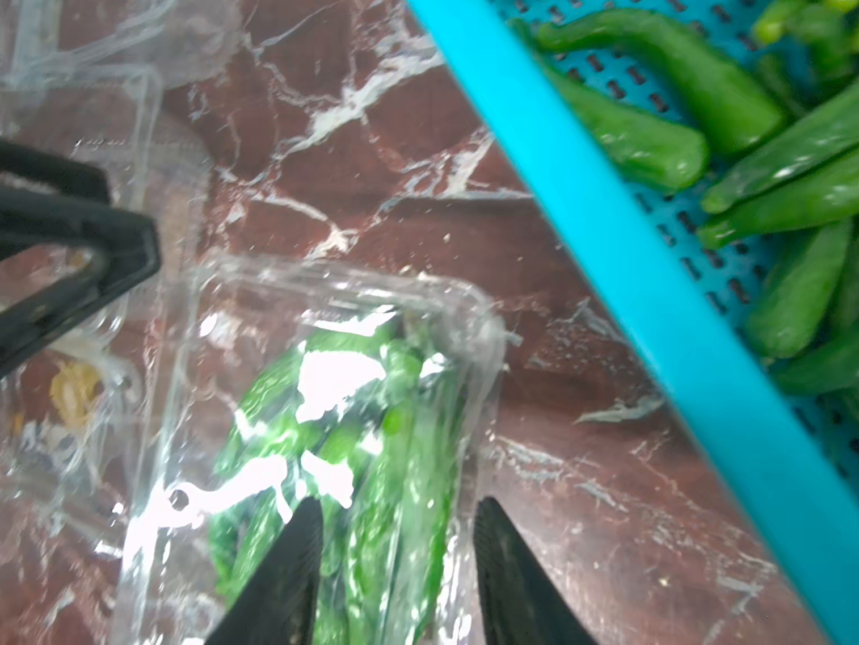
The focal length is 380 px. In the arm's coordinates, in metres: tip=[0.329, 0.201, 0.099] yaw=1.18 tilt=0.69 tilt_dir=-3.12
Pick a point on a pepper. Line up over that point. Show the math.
Pepper: at (740, 116)
Going straight down, the gripper lands at: (456, 449)
Gap right in the image ~ 0.105 m
Gap up in the image ~ 0.115 m
Image right, in the arm's axes = (cos(yaw), sin(yaw)) = (cos(1.18), sin(1.18)) = (0.381, 0.925)
Image up, in the arm's axes = (-sin(yaw), cos(yaw)) = (-0.925, 0.381)
Move = gap right * image right + gap up * image up = 0.105 * (0.381, 0.925) + 0.115 * (-0.925, 0.381) = (-0.066, 0.141) m
New position = tip + move = (0.329, 0.201) + (-0.066, 0.141) = (0.263, 0.342) m
Length of the move = sqrt((-0.066)**2 + 0.141**2) = 0.156 m
Lined up to begin with (within 0.02 m)? 0.156 >= 0.02, so no
